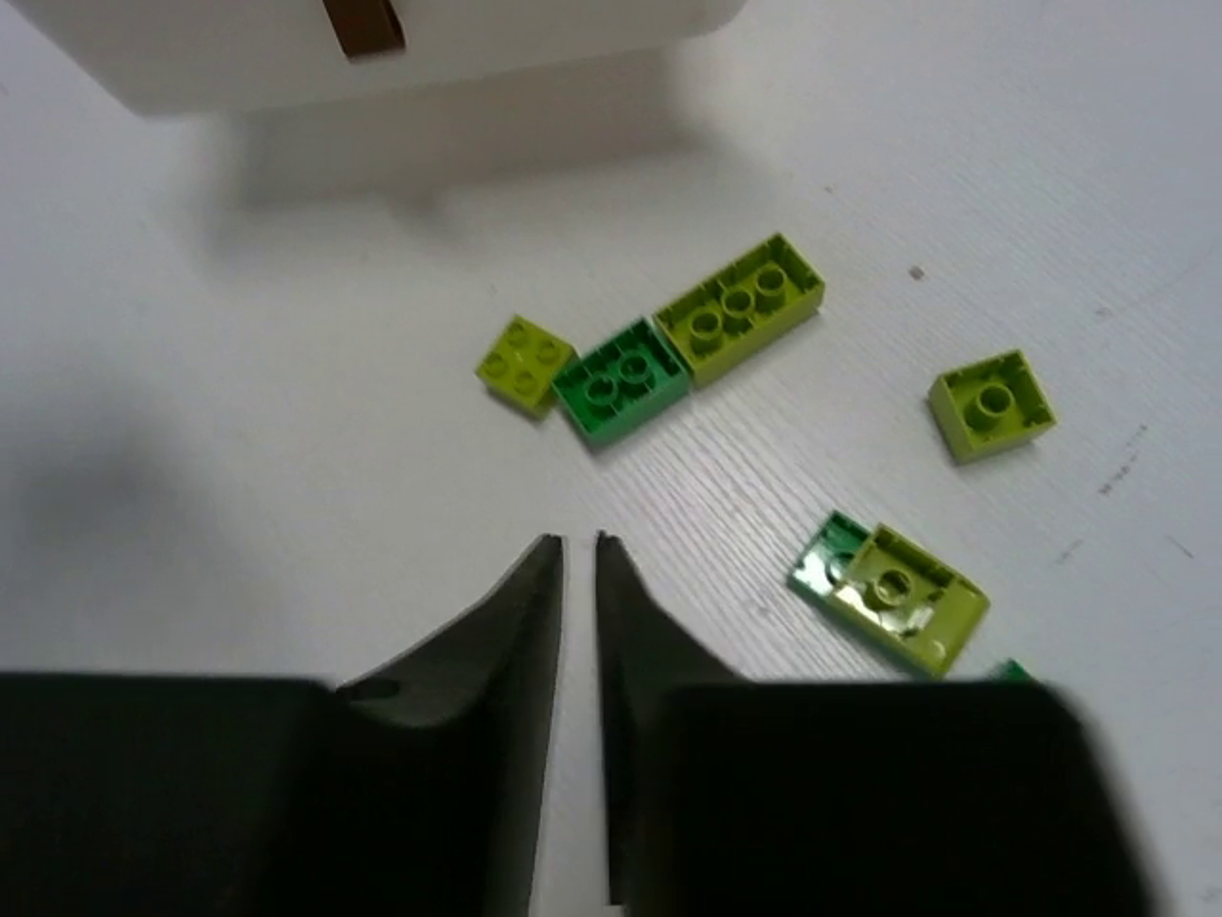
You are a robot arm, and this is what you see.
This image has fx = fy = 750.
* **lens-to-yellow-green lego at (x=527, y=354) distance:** 31.3 cm.
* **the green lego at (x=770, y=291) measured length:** 6.2 cm.
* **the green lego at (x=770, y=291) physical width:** 3.6 cm.
